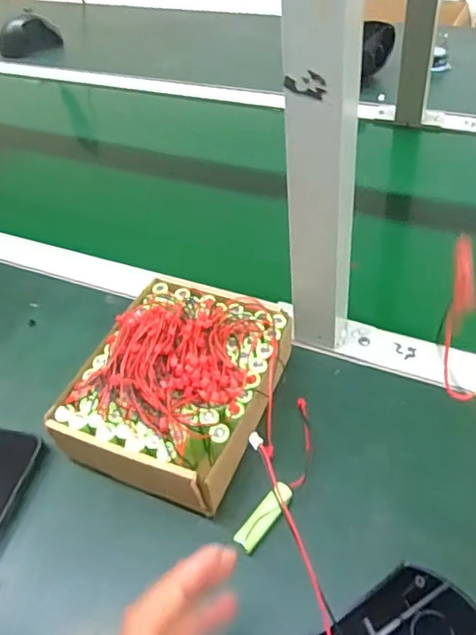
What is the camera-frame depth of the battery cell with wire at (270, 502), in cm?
39.6
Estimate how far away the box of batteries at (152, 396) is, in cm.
42.9
